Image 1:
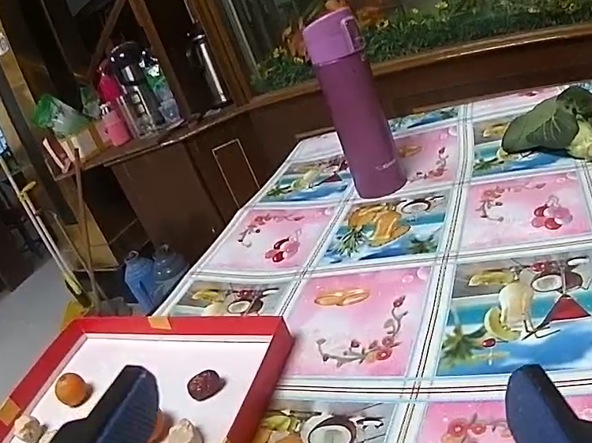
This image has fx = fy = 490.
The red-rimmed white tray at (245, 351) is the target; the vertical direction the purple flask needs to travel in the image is down.
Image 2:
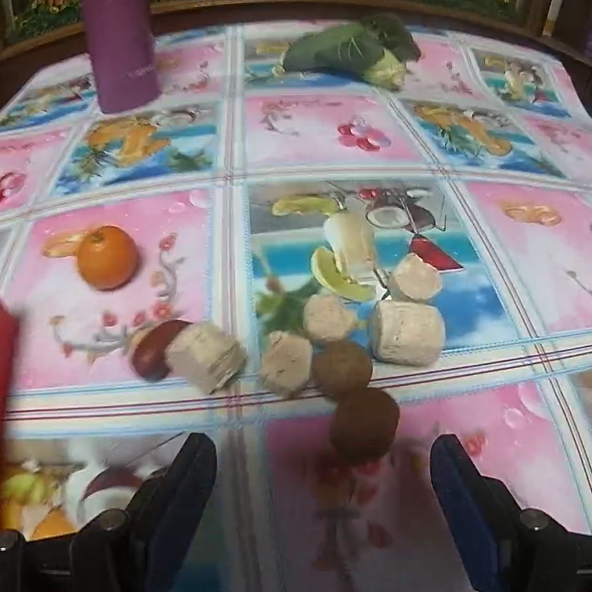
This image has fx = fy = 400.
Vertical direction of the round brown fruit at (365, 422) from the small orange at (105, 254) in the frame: down
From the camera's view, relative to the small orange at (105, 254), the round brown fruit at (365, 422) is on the right.
